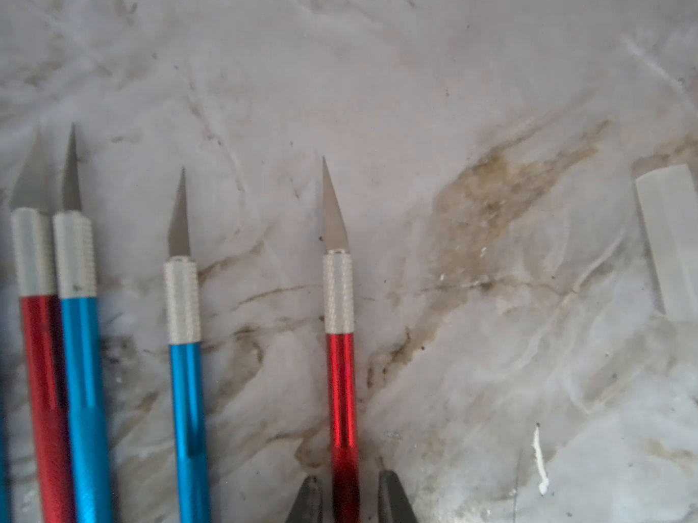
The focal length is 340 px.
In the gripper's own frame, the red knife near x=340, y=393's up/down displacement from the approach line is 2.3 centimeters up.
The red knife near x=340, y=393 appears at a camera distance of 9.5 centimeters.
The along-axis distance from the fingertips to the blue knife near x=186, y=405 works out to 0.6 centimeters.
In the wrist camera image, the vertical offset of the blue knife near x=186, y=405 from the gripper's pointing line is 2.4 centimeters up.
